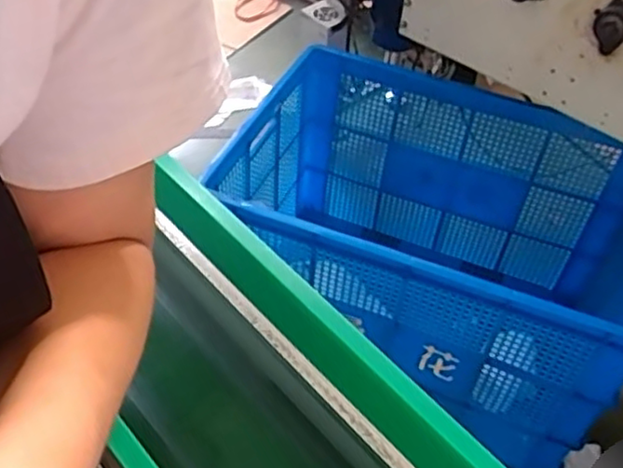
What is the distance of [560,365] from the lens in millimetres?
1104

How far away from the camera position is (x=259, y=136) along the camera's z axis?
1.318 meters

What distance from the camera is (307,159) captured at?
1.621m

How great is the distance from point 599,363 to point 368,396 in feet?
2.585

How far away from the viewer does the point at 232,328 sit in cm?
47.8

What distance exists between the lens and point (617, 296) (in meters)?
1.346

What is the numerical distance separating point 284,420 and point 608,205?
1131 mm

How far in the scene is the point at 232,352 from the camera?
46.8 cm

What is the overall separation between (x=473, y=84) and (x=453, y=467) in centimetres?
118.3

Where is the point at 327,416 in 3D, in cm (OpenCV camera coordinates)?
(1.0, 11.8, 44.2)

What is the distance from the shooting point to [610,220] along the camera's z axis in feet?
4.526

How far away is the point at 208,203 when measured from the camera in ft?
1.457

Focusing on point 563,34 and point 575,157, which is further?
point 575,157

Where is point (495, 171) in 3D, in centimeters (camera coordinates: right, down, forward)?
(40.0, -13.8, 146.6)

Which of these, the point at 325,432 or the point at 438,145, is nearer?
the point at 325,432

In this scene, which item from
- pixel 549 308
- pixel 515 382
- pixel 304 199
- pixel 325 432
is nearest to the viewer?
pixel 325 432

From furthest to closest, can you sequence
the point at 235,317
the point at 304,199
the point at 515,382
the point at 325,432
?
1. the point at 304,199
2. the point at 515,382
3. the point at 235,317
4. the point at 325,432

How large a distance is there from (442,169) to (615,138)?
0.397m

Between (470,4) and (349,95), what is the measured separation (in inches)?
14.68

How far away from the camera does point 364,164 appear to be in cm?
157.7

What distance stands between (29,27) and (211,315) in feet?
1.028

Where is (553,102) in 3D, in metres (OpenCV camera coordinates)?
(0.434, -0.238, 1.208)

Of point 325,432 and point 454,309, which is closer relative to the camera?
point 325,432
